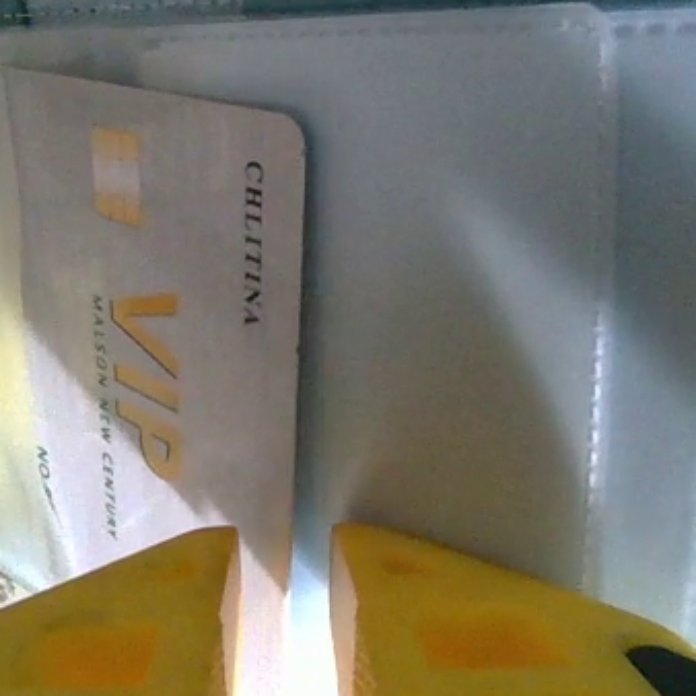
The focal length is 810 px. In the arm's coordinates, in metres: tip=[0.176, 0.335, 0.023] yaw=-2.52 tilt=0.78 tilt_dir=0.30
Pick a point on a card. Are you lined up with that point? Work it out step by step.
Card: pixel (165, 365)
Going straight down, the gripper lands at: (302, 557)
Error right in the picture ~ -0.020 m
Error up in the picture ~ 0.020 m
Picture right, in the arm's axes = (cos(yaw), sin(yaw)) = (cos(-2.52), sin(-2.52)) = (-0.813, -0.582)
Picture up, in the arm's axes = (-sin(yaw), cos(yaw)) = (0.582, -0.813)
Move = error right * picture right + error up * picture up = -0.020 * (-0.813, -0.582) + 0.020 * (0.582, -0.813) = (0.028, -0.005) m
Goal = tip + move = (0.176, 0.335) + (0.028, -0.005) = (0.204, 0.330) m
Distance to move = sqrt(0.028**2 + (-0.005)**2) = 0.028 m
Lined up (within 0.02 m)? 0.028 >= 0.02, so no
